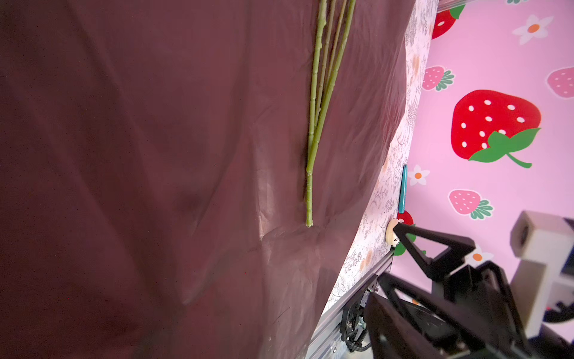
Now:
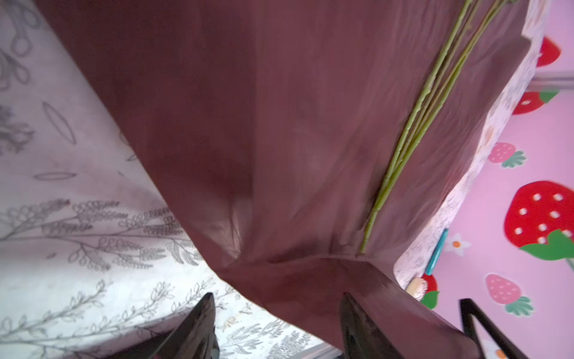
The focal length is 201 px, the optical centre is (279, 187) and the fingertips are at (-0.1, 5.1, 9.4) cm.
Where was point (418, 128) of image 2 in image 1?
[329, 70]
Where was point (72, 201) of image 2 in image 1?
out of view
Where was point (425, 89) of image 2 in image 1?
[320, 20]
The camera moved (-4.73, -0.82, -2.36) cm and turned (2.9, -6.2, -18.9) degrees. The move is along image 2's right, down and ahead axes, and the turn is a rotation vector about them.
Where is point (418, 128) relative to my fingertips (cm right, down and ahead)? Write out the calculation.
Match in image 1: (329, 70)
Lens distortion: small, but non-square pixels can throw off triangulation
Estimated depth ≈ 22.4 cm
Right of the camera ≈ 15.7 cm
Down from the camera ≈ -6.2 cm
Offset = (right, down, depth) - fingertips = (15.7, -6.2, 22.4) - (-0.1, 5.1, 9.4) = (15.8, -11.3, 13.0) cm
Would closing now pinch that exact spot? no
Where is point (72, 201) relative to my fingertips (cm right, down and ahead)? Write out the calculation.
Match in image 1: out of view, so can't triangulate
Estimated depth ≈ 8.1 cm
Right of the camera = (x - centre x) * depth / focal length = (72 - 279) * 8.1 / 201 = -8.3 cm
Down from the camera = (y - centre y) * depth / focal length = (201 - 187) * 8.1 / 201 = 0.6 cm
Offset = (right, down, depth) - fingertips = (-8.3, 0.6, 8.1) - (-0.1, 5.1, 9.4) = (-8.2, -4.5, -1.3) cm
Would closing now pinch that exact spot? no
